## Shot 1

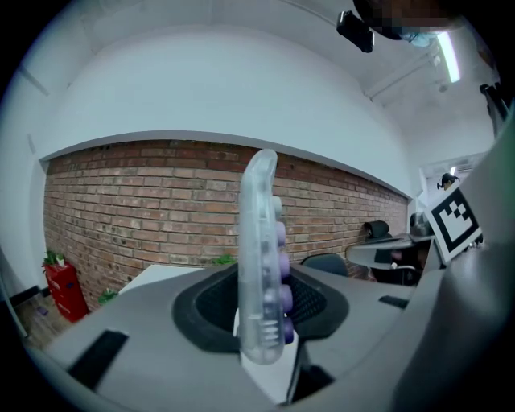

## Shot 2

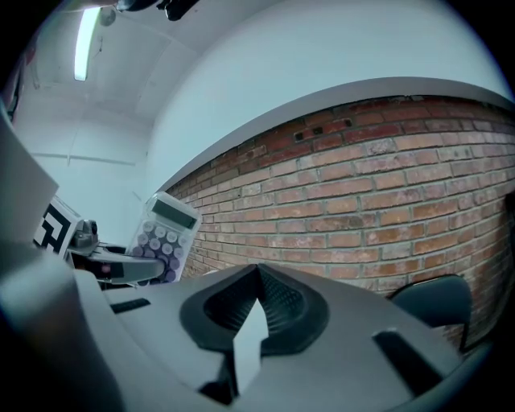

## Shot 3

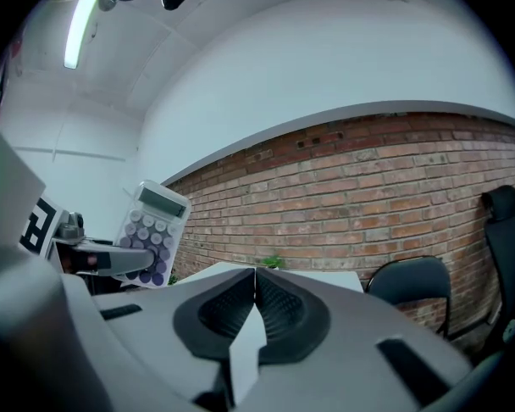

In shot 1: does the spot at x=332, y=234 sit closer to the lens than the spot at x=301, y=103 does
No.
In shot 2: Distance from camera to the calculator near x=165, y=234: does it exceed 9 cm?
Yes.
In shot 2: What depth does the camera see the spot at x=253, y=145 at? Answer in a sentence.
Seen from the camera, the spot at x=253, y=145 lies at a depth of 55.2 cm.
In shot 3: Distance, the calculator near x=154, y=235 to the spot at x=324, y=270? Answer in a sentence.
Measured point to point, the calculator near x=154, y=235 and the spot at x=324, y=270 are 64.3 cm apart.
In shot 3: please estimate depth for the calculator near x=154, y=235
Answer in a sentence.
In camera coordinates, the calculator near x=154, y=235 has a depth of 14.7 cm.
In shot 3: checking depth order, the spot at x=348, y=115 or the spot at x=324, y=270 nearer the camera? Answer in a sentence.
When the spot at x=348, y=115 and the spot at x=324, y=270 are compared by distance to the camera, the closer is the spot at x=348, y=115.
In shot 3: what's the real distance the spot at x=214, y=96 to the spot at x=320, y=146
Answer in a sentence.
The distance of the spot at x=214, y=96 from the spot at x=320, y=146 is about 73.2 cm.
